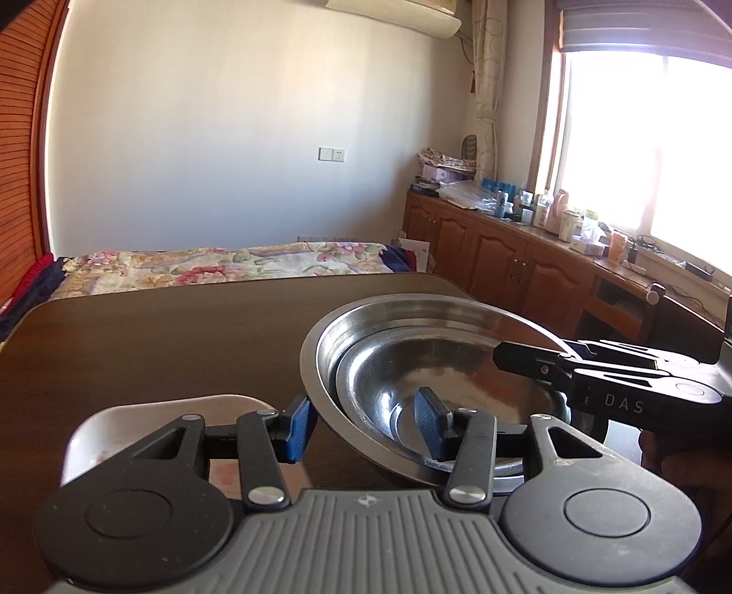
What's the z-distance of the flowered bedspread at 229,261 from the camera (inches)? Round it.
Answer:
49 inches
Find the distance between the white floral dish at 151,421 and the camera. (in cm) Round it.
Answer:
19 centimeters
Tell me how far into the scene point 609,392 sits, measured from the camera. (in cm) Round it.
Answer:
14 centimeters
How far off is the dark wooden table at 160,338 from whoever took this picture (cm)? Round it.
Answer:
31 centimeters
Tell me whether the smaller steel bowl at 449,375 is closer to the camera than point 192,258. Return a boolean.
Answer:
true
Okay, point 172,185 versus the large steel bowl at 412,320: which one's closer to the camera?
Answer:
the large steel bowl at 412,320
